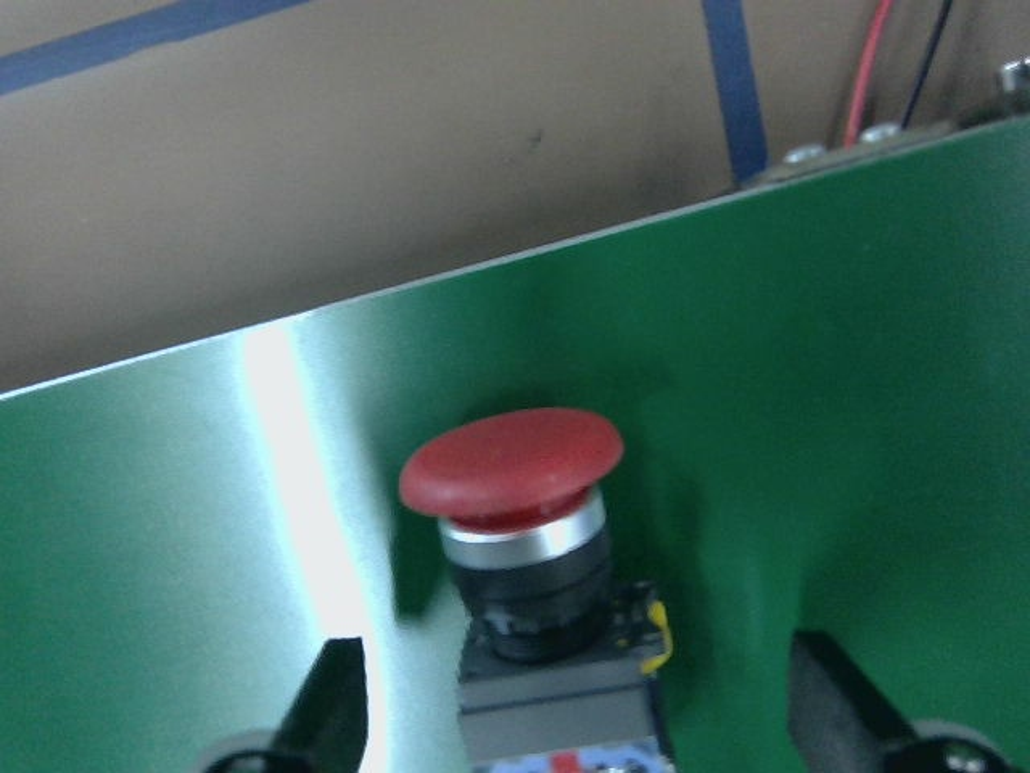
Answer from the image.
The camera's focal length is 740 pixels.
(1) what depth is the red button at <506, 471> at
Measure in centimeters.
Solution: ~12.7 cm.
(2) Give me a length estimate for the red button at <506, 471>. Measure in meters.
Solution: ~0.041 m.
